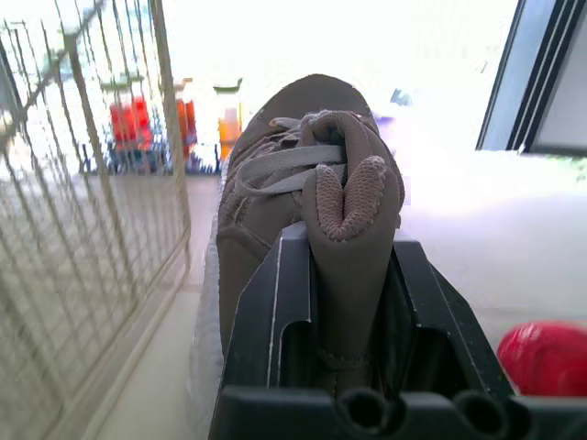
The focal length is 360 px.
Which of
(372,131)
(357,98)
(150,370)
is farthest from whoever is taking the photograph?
(150,370)

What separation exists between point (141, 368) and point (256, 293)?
0.190 metres

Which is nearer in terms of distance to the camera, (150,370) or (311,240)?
(311,240)

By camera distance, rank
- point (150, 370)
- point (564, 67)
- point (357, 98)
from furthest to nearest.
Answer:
point (564, 67)
point (150, 370)
point (357, 98)

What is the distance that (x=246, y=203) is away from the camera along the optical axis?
0.359 feet

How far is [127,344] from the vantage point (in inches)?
8.91

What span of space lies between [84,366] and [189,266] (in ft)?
0.341

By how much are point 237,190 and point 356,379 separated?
0.204 feet

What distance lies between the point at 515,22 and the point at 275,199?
1130mm

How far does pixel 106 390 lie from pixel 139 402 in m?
0.021

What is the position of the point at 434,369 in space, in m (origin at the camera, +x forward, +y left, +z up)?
(0.062, -0.025, -0.027)

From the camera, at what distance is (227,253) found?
114mm

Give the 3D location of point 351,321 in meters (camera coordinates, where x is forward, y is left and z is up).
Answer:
(0.072, -0.012, -0.021)

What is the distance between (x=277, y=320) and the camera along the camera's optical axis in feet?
0.198

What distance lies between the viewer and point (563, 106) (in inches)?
30.31

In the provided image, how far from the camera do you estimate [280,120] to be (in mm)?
135

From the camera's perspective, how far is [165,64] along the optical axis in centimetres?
22.2

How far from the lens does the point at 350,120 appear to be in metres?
0.099

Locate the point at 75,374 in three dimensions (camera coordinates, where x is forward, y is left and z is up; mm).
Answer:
(206, 126, -91)

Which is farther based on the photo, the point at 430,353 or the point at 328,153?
the point at 328,153

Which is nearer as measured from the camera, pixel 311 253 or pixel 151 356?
pixel 311 253

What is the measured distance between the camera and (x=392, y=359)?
2.69 inches
